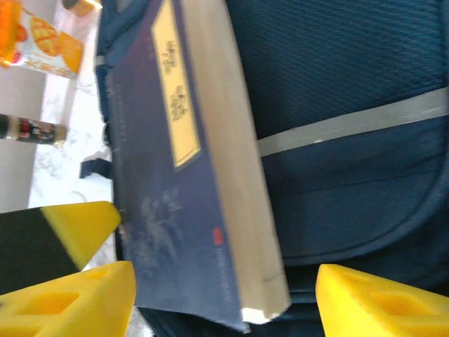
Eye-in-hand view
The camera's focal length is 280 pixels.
<question>If the hand keeps moving straight where it points, how far until the fingertips are level with the bag at pixel (346, 76)? Answer in meters.</question>
<answer>Approximately 0.06 m.</answer>
<question>If the hand keeps moving straight where it points, how far until the fingertips are level with the thick book at pixel (192, 201)? Answer in meters.</question>
<answer>Approximately 0.05 m.</answer>
<question>Is the thick book at pixel (192, 201) sitting left or right of the fingertips?</question>
<answer>Left.</answer>
<question>On which side, left or right, of the fingers is the bag at pixel (346, 76)?</question>
<answer>Right.</answer>
<question>Self-check: in my camera frame, up or down to aim at the bag at pixel (346, 76)?</question>
<answer>Up.</answer>
